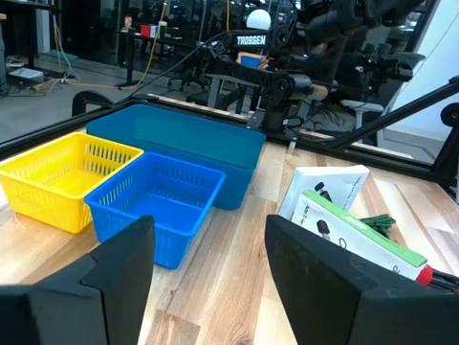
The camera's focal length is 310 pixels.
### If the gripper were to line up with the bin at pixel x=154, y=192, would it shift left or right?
left

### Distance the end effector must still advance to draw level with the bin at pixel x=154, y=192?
0.300 m

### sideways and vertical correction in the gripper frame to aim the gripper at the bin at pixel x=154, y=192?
left by 0.053 m, then down by 0.113 m

